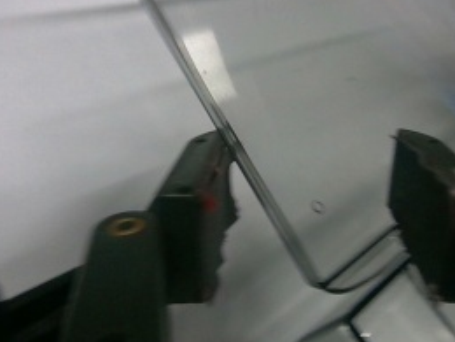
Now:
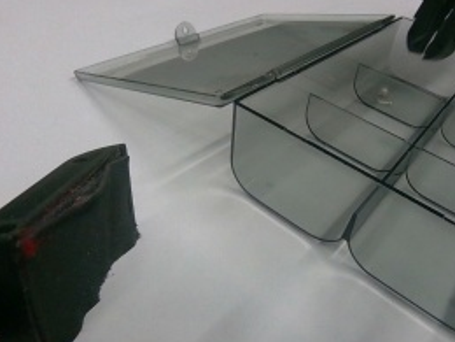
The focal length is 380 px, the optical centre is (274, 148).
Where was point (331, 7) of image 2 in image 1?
[449, 9]
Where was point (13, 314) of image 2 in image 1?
on the gripper
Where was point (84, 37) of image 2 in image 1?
out of view
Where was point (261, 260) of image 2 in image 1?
out of view
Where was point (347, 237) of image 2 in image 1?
out of view
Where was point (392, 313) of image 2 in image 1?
out of view
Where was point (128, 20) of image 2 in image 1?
out of view
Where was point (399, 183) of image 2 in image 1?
out of view
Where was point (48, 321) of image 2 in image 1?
on the gripper
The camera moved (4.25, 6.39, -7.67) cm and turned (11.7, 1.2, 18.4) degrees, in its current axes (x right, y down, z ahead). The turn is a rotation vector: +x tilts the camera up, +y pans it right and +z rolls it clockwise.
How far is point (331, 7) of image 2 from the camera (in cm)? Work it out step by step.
Same point in image 1: (449, 9)
Lens distortion: small
With the camera's turn undone = (449, 9) rotated by (-11.7, -1.2, -18.4) degrees = (392, 49)
Parallax in x = 392 - 331 = 61 px
Pixels from centre = 392 - 274 = 118 px
Depth = (focal length · move right - pixels from centre · move ahead) / parallax = (380 · 4.25 - 118 · (-7.67)) / 61 = (1615 - (-905.06)) / 61 = 2520.06 / 61 = 41.3 cm
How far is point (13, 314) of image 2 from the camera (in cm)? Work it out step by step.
Same point in image 1: it moves with the camera, so can't triangulate
Estimated depth ≈ 5.7 cm
